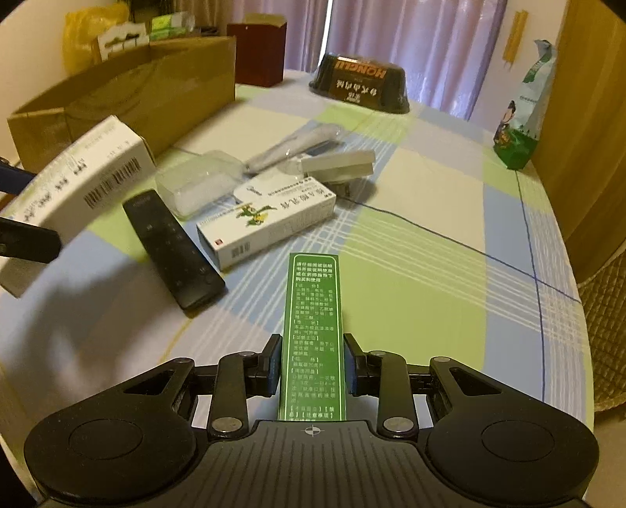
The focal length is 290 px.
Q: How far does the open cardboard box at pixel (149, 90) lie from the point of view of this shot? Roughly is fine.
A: 262 millimeters
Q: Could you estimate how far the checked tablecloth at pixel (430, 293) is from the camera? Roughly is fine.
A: 241 millimeters
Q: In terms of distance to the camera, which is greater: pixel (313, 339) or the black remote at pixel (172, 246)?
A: The black remote at pixel (172, 246)
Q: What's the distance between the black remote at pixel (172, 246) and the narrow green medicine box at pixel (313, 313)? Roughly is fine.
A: 158 millimeters
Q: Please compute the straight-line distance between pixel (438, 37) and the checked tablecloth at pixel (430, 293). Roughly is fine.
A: 1400 millimeters
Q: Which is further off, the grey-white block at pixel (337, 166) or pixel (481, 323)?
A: The grey-white block at pixel (337, 166)
